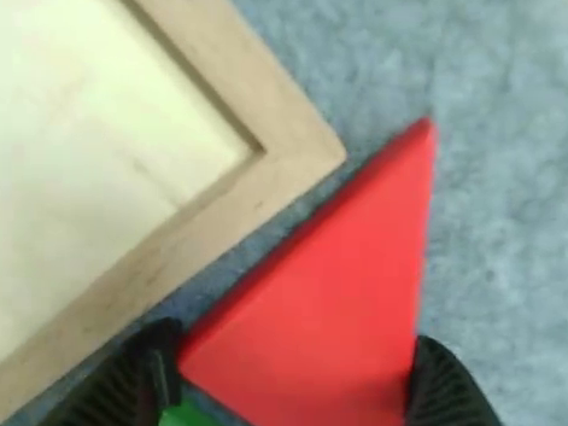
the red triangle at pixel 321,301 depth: 8.9 cm
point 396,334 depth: 9.2 cm
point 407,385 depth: 9.8 cm
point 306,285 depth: 8.8 cm
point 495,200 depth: 9.0 cm
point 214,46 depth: 7.7 cm
